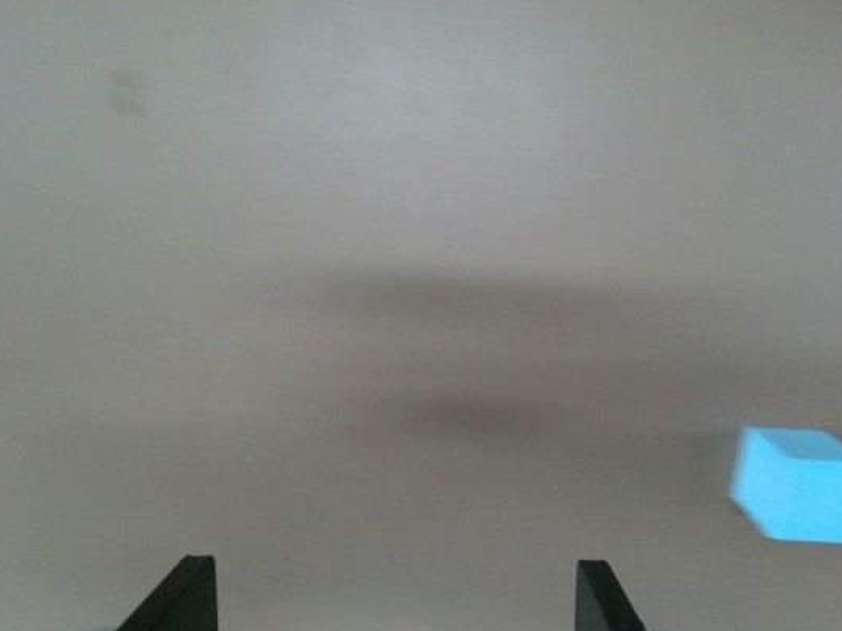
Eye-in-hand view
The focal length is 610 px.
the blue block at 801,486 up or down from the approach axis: down
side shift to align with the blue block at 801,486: 10.1 inches right
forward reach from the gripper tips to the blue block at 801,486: 9.5 inches
